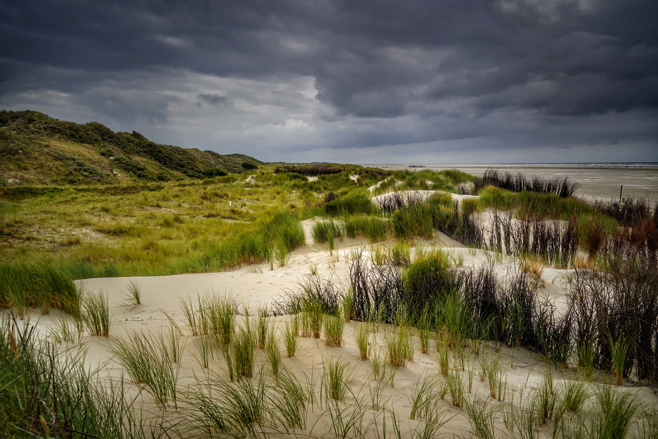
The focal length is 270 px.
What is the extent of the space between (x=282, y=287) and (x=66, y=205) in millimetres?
13220

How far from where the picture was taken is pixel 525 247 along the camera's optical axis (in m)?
5.15

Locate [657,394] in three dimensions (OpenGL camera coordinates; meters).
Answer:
(2.24, -1.19, -1.84)

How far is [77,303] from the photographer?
3164mm

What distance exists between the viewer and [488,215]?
28.7 ft

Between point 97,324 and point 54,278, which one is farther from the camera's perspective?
point 54,278

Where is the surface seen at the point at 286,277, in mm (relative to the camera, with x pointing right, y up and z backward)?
(-789, -1065, -4977)

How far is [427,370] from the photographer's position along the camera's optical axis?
2242 mm

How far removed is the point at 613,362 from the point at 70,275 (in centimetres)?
641

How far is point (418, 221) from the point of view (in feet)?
21.8

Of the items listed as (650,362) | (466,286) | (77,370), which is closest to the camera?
(77,370)

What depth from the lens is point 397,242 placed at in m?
5.38

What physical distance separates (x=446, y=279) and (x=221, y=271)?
14.2ft

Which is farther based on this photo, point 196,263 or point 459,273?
point 196,263

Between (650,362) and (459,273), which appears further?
(459,273)

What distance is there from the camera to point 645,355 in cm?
216

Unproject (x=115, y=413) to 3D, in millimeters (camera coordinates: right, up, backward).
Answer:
(-1093, -995, -1387)

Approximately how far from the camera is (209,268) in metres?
5.67

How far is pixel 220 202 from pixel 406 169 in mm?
17223

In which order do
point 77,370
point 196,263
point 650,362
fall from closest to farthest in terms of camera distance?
point 77,370
point 650,362
point 196,263

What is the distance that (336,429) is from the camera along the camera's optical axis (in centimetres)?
151

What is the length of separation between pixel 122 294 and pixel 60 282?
80 centimetres

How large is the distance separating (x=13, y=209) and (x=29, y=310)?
393 inches
